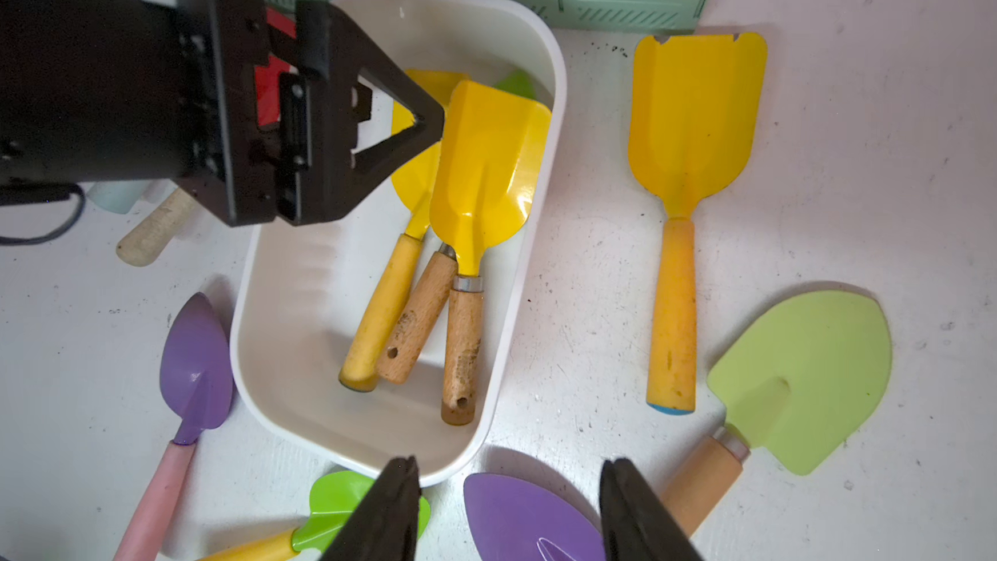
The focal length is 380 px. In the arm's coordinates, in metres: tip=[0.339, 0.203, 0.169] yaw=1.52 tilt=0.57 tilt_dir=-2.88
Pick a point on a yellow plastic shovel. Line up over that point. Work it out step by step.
Yellow plastic shovel: at (701, 74)
Where the gripper would land: (566, 366)
Error right in the picture ≈ 0.083 m
Error up in the picture ≈ 0.168 m
Picture right, in the arm's axes = (cos(yaw), sin(yaw)) = (cos(1.52), sin(1.52)) = (0.051, 0.999)
Picture up, in the arm's axes = (-sin(yaw), cos(yaw)) = (-0.999, 0.051)
Move = error right × picture right + error up × picture up = 0.083 × (0.051, 0.999) + 0.168 × (-0.999, 0.051) = (-0.164, 0.091) m
New position = tip + move = (0.339, 0.203) + (-0.164, 0.091) = (0.175, 0.294) m
Length of the move = √((-0.164)² + 0.091²) = 0.188 m
Lined up to begin with (within 0.02 m)? 0.188 ≥ 0.02, so no
